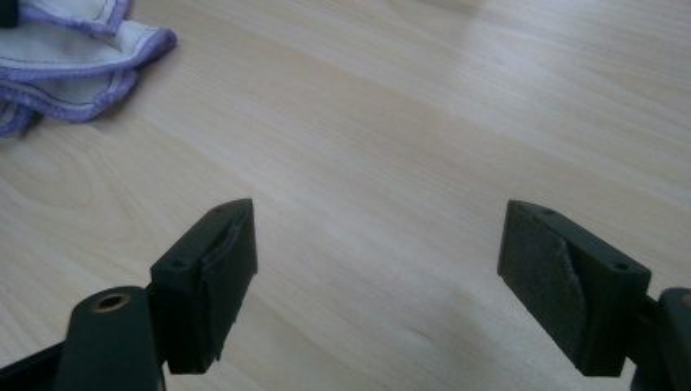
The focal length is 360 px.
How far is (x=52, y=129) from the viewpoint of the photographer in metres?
0.18

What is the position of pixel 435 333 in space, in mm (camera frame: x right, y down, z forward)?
(31, 47, 121)

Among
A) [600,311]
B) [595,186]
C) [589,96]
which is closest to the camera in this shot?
[600,311]

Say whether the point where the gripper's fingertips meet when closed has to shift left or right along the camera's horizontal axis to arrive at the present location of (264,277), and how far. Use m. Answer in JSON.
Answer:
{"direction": "left", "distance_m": 0.039}

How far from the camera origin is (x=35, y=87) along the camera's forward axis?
17.4 centimetres

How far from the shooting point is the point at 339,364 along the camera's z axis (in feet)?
0.39

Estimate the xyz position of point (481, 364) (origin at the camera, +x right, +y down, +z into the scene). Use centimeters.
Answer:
(4.5, 5.5, 11.5)

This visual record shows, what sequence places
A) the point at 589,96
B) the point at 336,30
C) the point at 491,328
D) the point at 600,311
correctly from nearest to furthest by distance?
the point at 600,311
the point at 491,328
the point at 589,96
the point at 336,30

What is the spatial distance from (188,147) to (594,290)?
16.4 centimetres

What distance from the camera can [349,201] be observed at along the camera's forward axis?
149 millimetres

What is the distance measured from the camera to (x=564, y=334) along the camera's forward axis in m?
0.07

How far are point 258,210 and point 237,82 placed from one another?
80 millimetres

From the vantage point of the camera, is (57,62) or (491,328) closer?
(491,328)

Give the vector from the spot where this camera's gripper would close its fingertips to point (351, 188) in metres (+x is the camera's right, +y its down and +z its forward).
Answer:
(-0.006, -0.010, 0.039)

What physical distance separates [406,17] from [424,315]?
0.551 feet

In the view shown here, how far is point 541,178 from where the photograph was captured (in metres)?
0.15

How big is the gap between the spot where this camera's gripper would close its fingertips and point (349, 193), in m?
0.04

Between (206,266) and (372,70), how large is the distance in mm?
148

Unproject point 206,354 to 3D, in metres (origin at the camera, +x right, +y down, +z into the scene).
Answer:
(-0.027, 0.030, 0.067)

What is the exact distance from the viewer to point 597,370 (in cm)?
6.8

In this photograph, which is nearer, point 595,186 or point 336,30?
point 595,186

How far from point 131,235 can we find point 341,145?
0.10 meters

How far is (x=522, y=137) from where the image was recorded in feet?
0.52

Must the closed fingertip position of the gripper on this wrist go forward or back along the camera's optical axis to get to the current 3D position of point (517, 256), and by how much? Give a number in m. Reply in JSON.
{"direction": "back", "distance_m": 0.021}

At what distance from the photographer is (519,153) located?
0.15 meters

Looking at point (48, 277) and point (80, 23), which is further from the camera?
point (80, 23)

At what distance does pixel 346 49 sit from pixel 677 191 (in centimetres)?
16.3
